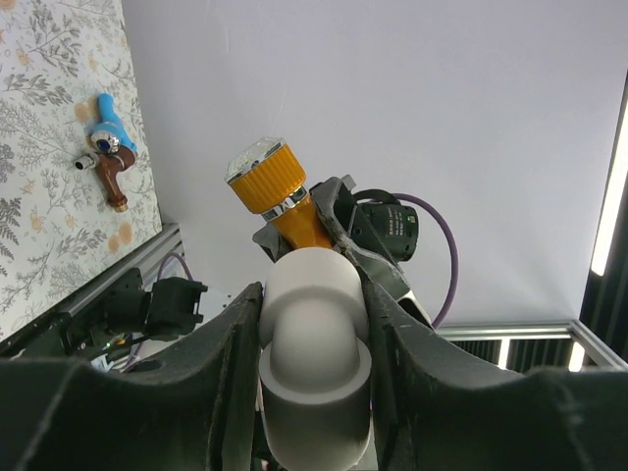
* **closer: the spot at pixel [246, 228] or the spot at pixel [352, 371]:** the spot at pixel [352, 371]
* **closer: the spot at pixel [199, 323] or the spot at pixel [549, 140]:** the spot at pixel [199, 323]
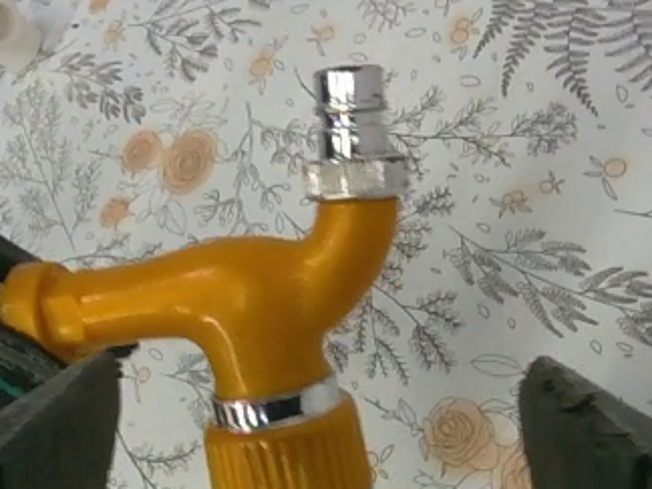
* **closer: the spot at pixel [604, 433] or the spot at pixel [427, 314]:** the spot at pixel [604, 433]
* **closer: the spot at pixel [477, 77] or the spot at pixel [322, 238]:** the spot at pixel [322, 238]
